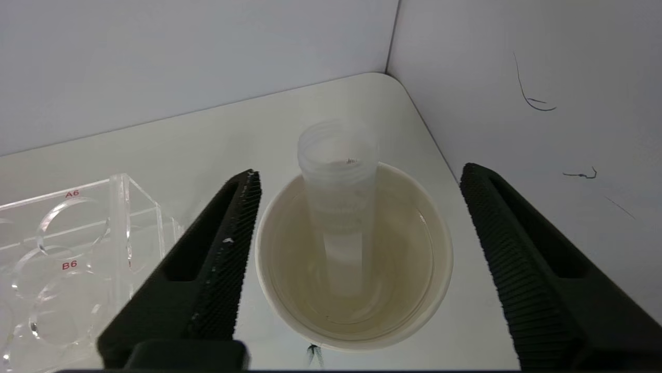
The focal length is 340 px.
What's the distance from my viewpoint to the paper cup at (416, 301)?
[A] 5.4 inches
[B] 2.4 inches
[C] 8.2 inches
[D] 3.6 inches
A
Could you estimate how much farther the point at (583, 243) is from the camera than the point at (432, 313)? (Unit: inches)
1.3 inches
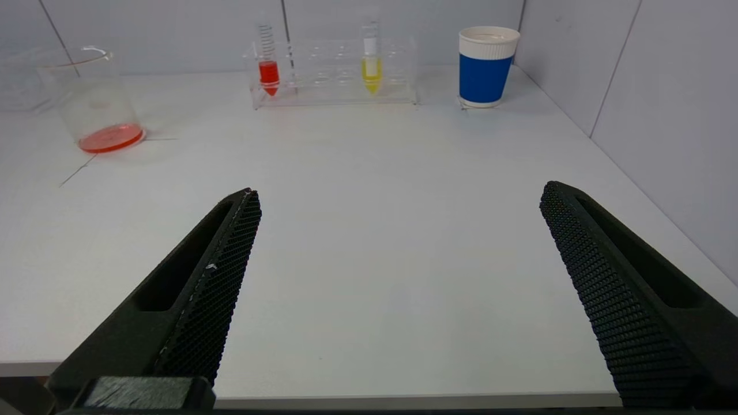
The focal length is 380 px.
What's the distance from my viewpoint to the red tube at (267, 65)?
[A] 42.0 inches
[B] 29.4 inches
[C] 20.6 inches
[D] 59.9 inches
C
Could you estimate how much farther the yellow tube at (371, 63) is from the camera than the point at (480, 275)?
[A] 4.2 inches
[B] 8.8 inches
B
